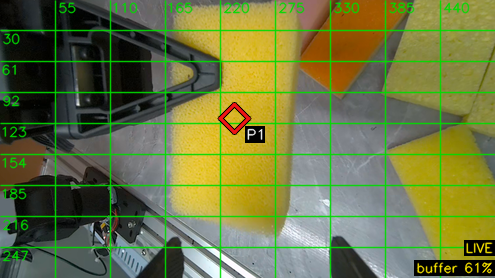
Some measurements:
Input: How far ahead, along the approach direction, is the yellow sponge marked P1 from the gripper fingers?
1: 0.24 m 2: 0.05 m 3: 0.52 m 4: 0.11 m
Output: 2
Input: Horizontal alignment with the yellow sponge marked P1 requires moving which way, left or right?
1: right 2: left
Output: 2
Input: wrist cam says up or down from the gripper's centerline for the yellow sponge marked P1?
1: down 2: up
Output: 2
